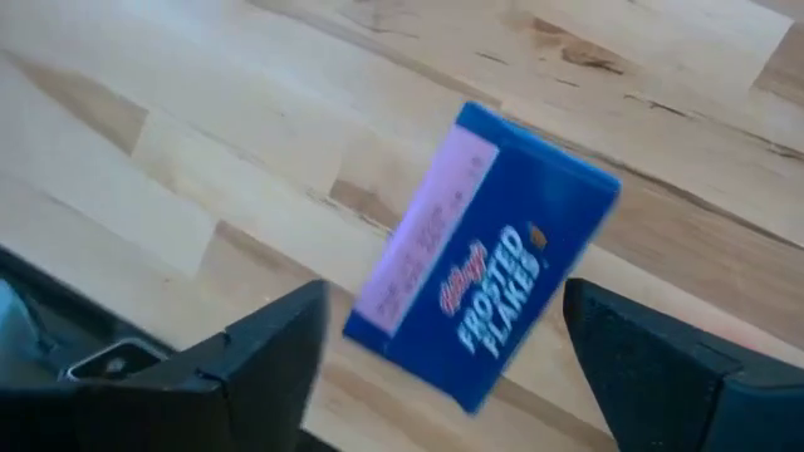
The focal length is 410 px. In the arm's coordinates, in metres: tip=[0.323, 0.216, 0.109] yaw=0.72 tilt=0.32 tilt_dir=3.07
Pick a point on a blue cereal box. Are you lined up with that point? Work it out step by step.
Blue cereal box: pixel (511, 205)
Spot straight below the gripper: (478, 231)
Gap right in the image ≈ 0.015 m
Gap up in the image ≈ 0.024 m
Image right, in the arm's axes = (cos(yaw), sin(yaw)) = (cos(0.72), sin(0.72)) = (0.752, 0.659)
Image up, in the arm's axes = (-sin(yaw), cos(yaw)) = (-0.659, 0.752)
Move = gap right × image right + gap up × image up = 0.015 × (0.752, 0.659) + 0.024 × (-0.659, 0.752) = (-0.005, 0.028) m
Target = tip + move = (0.323, 0.216) + (-0.005, 0.028) = (0.318, 0.244) m
Length of the move = √((-0.005)² + 0.028²) = 0.028 m
Lined up (within 0.02 m)? 0.028 ≥ 0.02, so no
